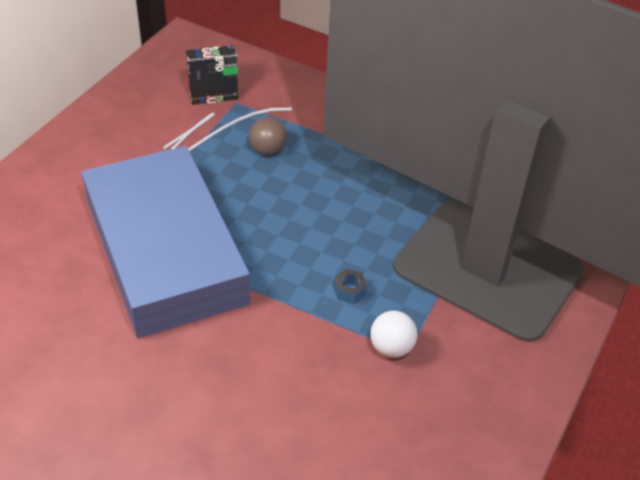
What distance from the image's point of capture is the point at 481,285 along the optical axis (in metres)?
1.223

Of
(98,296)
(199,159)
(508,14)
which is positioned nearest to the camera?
(508,14)

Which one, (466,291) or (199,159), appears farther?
(199,159)

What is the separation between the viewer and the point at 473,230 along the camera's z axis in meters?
1.183

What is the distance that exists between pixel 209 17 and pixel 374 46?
2.278 meters

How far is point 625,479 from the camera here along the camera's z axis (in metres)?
2.102

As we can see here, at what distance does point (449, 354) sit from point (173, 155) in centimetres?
47.0

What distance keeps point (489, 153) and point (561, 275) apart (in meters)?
0.245

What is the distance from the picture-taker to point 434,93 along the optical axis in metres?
1.118

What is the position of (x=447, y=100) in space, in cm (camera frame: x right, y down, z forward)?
(15.3, -16.7, 111.3)

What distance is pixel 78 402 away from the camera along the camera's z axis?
42.95 inches

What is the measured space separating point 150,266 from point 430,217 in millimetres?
400

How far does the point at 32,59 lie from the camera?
149.7 cm

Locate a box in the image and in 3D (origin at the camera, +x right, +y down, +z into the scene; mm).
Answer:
[212,74], at (-166, -256, 1438)

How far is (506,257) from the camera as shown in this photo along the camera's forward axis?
3.889 ft

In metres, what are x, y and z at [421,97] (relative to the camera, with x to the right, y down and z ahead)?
(0.124, -0.174, 1.134)

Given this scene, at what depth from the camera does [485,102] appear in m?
1.082

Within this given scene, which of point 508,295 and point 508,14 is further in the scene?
point 508,295
